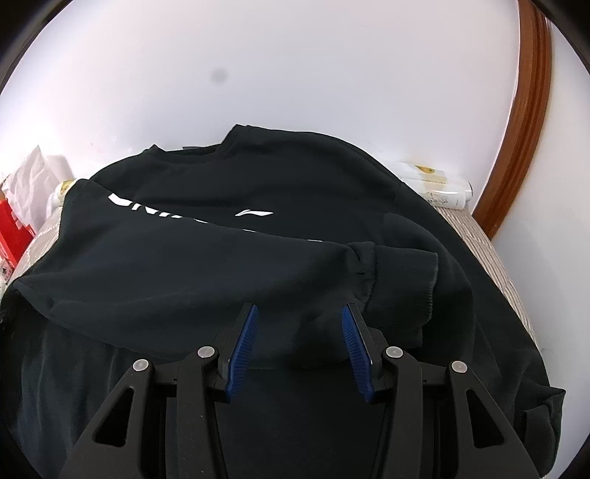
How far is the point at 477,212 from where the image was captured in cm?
40.9

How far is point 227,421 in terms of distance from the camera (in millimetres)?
122

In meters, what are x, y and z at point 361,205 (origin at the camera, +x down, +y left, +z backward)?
(-0.058, -0.079, -0.287)

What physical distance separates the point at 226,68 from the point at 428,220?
0.366m

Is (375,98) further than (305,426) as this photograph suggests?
Yes

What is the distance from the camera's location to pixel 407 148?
34.2 cm

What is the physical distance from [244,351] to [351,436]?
0.115m

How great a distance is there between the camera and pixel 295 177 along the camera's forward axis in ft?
0.977

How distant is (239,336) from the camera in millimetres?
86

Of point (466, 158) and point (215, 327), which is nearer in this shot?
point (215, 327)

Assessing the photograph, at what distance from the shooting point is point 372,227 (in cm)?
26.0

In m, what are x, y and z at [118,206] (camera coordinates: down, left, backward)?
(-0.062, 0.268, -0.246)

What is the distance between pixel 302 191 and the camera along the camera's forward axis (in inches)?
11.60

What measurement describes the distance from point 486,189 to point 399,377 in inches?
20.69

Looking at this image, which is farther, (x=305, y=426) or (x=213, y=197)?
(x=213, y=197)

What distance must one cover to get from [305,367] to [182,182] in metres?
0.286

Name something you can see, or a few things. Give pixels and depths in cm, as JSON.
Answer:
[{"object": "black sweatshirt", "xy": [257, 177], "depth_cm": 29.4}]

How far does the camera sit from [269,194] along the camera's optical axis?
0.291 m
